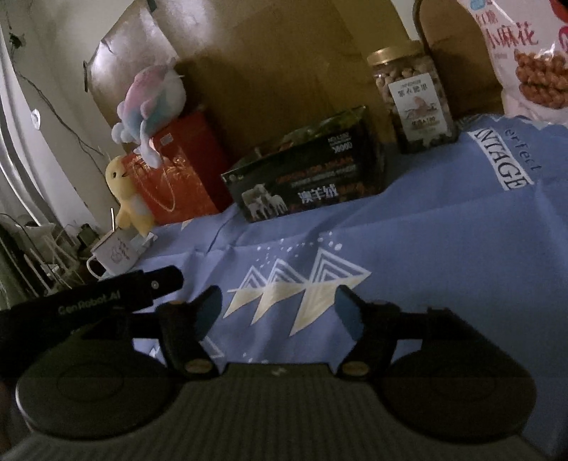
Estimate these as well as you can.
Between the spot at pixel (234, 175) and the spot at pixel (382, 196), what's the distance, in inches?
~7.4 inches

How far apart are the spot at pixel (466, 220) and the spot at pixel (150, 146) in real space, point to point, in inches?
~18.4 inches

Is the gap between the camera and the spot at pixel (168, 137) smaller than 11 inches?
no

Is the gap between the camera and the spot at pixel (150, 146) smaller than 6.7 inches?
no

Compare the depth of the spot at pixel (466, 220) and the spot at pixel (234, 175); which is closer to the camera?
the spot at pixel (466, 220)

